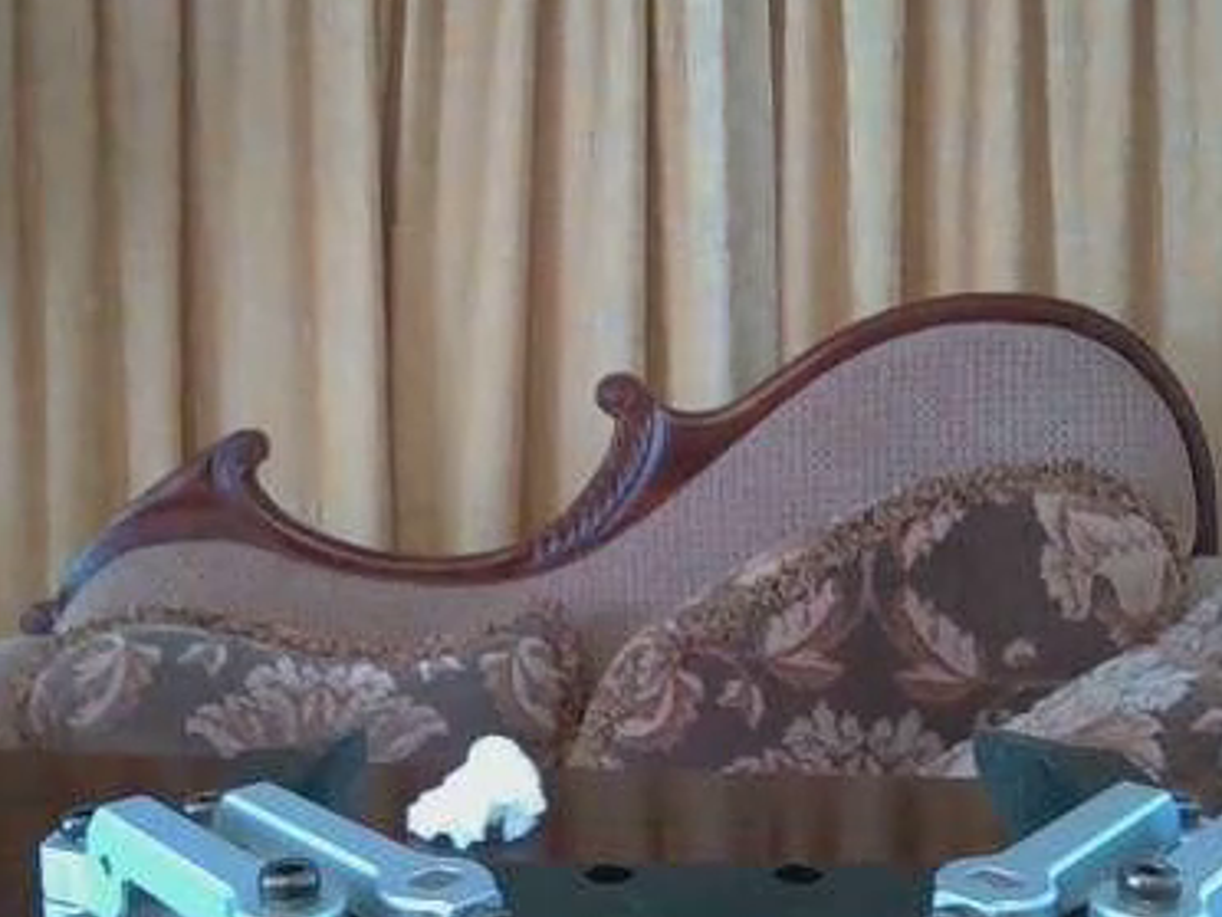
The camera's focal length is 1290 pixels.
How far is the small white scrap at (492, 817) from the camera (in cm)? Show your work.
Real size ≈ 4.0 cm
Edge pixels: (452, 777), (514, 840)
Apparent size = √((514 - 452)² + (840 - 777)²) = 88 px
Depth = focal length × real size / apparent size = 1290 × 4.0 / 88 = 58.6 cm
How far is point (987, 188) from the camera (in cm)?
231.0
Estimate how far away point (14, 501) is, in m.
2.51
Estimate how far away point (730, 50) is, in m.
2.27
